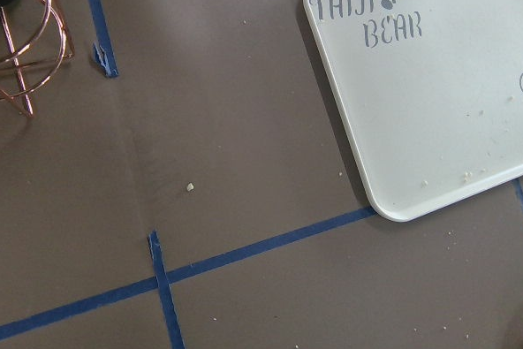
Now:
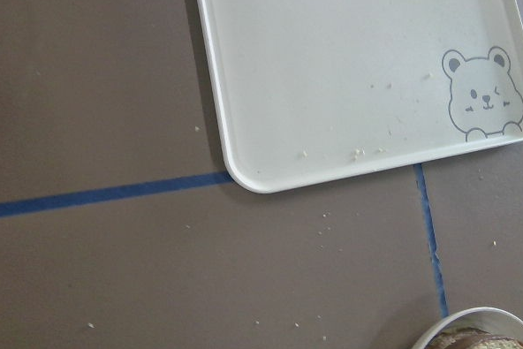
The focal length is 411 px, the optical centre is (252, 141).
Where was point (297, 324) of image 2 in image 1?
[445, 327]
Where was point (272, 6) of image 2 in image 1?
[380, 59]
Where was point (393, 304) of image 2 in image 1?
[515, 300]
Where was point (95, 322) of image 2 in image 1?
[299, 344]
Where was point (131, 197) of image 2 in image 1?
[303, 238]
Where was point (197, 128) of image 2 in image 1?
[340, 173]
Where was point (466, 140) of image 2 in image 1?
out of view
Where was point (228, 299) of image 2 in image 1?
[389, 314]
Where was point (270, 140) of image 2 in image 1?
[398, 175]
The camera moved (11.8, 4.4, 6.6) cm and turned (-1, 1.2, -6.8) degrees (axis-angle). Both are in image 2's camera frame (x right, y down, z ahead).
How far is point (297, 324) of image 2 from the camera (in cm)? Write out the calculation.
In image 1: (445, 327)
Lens distortion: small
Corrected for the turn = (445, 327) rotated by (1, -1.2, 6.8) degrees = (411, 337)
Disparity in x = 411 - 297 = 114 px
Pixels from centre = 411 - 252 = 159 px
Depth = (focal length * move right - pixels from centre * move ahead) / disparity = (411 * 11.8 - 159 * 6.6) / 114 = (4849.8 - 1049.4) / 114 = 3800.4 / 114 = 33.3 cm
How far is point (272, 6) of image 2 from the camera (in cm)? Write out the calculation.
In image 1: (380, 59)
Lens distortion: small
Corrected for the turn = (380, 59) rotated by (1, -1.2, 6.8) degrees = (380, 67)
Disparity in x = 380 - 272 = 108 px
Pixels from centre = 380 - 252 = 128 px
Depth = (focal length * move right - pixels from centre * move ahead) / disparity = (411 * 11.8 - 128 * 6.6) / 108 = (4849.8 - 844.8) / 108 = 4005 / 108 = 37.1 cm
